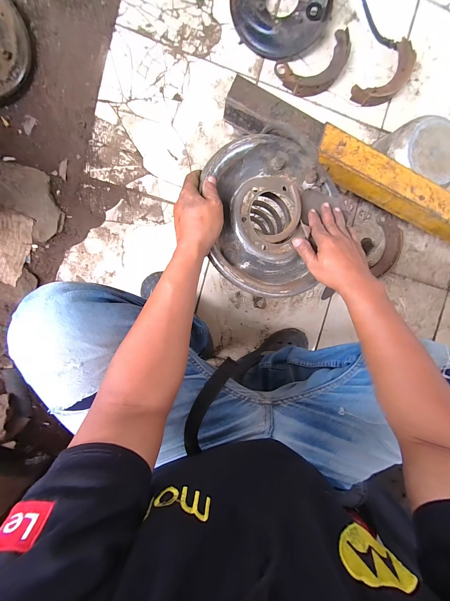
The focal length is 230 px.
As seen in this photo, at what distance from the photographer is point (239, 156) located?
1.247 feet

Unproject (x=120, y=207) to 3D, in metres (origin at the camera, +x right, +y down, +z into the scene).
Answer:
(-0.294, -0.263, 0.647)

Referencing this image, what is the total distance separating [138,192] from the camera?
648 millimetres

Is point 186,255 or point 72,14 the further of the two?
point 72,14

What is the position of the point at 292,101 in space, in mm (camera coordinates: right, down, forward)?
(195, -575, 664)

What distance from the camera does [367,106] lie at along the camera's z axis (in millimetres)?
681

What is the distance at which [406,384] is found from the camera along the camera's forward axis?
288 mm

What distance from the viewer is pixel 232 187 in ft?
1.33

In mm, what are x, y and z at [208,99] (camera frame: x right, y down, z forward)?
(-46, -559, 639)

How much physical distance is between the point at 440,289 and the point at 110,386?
3.341 ft

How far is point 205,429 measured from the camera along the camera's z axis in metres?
0.35

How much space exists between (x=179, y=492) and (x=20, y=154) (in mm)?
838

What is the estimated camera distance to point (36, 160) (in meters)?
0.60

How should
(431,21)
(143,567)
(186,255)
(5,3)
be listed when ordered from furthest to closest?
(431,21) → (5,3) → (186,255) → (143,567)

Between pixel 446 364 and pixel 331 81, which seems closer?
pixel 446 364

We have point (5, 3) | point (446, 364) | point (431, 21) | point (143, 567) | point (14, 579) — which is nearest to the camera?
point (14, 579)

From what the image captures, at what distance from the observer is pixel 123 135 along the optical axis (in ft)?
2.06

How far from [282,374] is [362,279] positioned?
29.7 centimetres

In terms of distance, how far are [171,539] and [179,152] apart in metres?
0.77

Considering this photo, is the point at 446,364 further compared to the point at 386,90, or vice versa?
the point at 386,90

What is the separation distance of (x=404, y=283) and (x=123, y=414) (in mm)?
899

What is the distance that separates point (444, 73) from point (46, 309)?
3.928 ft

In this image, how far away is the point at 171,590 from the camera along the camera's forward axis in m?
0.15
